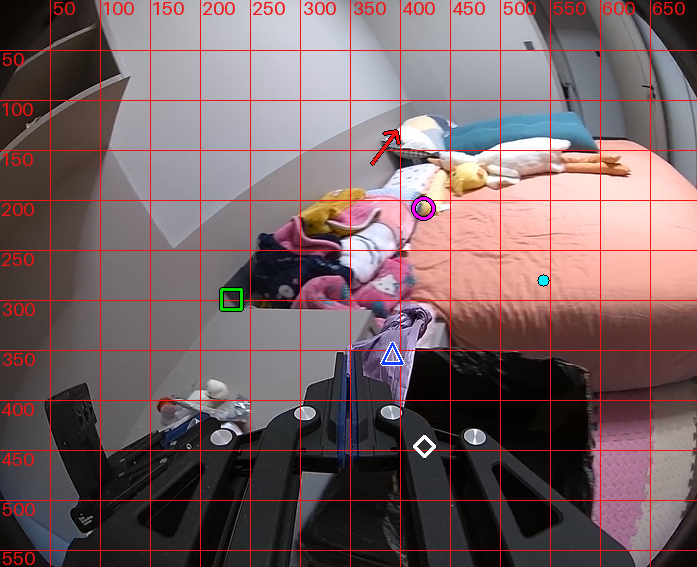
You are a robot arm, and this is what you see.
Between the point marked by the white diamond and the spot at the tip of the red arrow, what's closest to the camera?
point marked by the white diamond

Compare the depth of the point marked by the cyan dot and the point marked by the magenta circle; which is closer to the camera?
point marked by the cyan dot

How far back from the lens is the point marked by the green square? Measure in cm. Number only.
72.6

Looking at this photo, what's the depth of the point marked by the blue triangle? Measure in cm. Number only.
15.5

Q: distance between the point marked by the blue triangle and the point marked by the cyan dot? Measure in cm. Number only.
70.6

